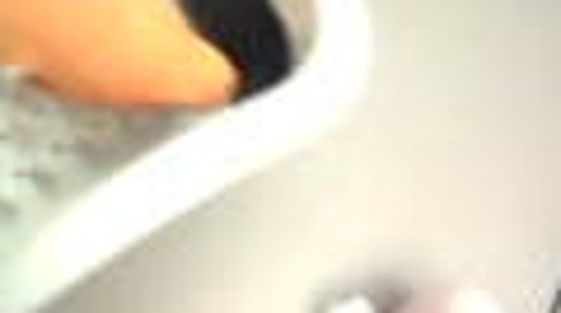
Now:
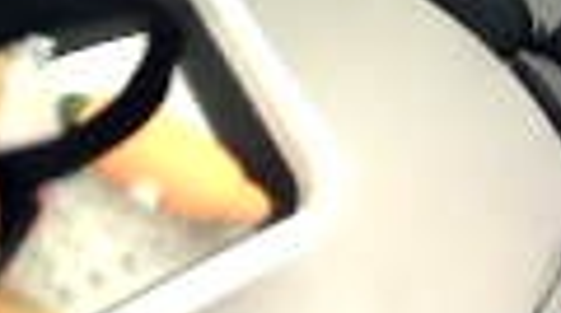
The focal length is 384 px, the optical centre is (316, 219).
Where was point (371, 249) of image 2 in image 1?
[404, 144]
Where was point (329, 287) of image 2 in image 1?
[349, 190]
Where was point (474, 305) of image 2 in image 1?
[519, 225]
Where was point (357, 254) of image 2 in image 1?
[386, 148]
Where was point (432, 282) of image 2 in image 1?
[475, 192]
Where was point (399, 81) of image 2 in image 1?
out of view
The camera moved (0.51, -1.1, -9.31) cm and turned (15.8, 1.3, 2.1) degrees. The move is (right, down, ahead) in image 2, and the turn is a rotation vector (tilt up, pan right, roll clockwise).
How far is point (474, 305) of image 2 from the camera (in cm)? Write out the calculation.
Same point in image 1: (519, 225)
Lens distortion: too large to triangulate
Depth ≈ 43.7 cm
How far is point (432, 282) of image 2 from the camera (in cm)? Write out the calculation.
Same point in image 1: (475, 192)
Lens distortion: too large to triangulate
Depth ≈ 42.0 cm
